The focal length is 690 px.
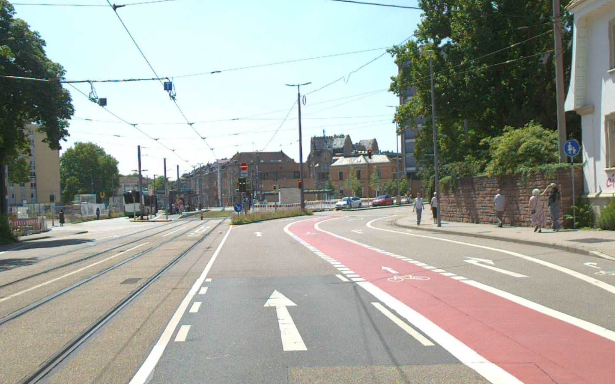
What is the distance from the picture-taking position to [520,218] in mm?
30472

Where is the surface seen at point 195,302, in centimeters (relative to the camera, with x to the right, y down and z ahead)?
(-172, 161, 1060)

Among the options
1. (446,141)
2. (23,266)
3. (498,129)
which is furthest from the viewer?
(446,141)

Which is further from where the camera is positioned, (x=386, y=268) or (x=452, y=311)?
(x=386, y=268)

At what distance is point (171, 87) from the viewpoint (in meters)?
25.8

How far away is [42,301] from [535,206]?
62.8 ft

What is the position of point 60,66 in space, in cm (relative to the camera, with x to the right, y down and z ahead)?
(-1356, -655, 3804)

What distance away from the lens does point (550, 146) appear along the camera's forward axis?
30633 millimetres

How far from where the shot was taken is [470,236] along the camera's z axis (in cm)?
2715

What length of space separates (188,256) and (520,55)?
92.7ft

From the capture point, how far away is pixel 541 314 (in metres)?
8.93

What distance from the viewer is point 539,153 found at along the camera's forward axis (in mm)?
30959

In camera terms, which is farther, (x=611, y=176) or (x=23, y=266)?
(x=611, y=176)

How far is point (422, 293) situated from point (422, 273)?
2828mm

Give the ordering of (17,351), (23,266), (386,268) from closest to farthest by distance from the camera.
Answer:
(17,351)
(386,268)
(23,266)

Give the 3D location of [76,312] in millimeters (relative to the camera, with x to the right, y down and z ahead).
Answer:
(-3354, 1667, 10036)

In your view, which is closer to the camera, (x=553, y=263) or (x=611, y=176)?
(x=553, y=263)

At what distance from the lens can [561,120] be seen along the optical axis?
3506 centimetres

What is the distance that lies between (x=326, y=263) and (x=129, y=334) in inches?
351

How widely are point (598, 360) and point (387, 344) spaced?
2045mm

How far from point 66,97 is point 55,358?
3130 centimetres

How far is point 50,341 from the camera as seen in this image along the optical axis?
25.7ft

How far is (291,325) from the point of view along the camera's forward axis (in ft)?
27.5
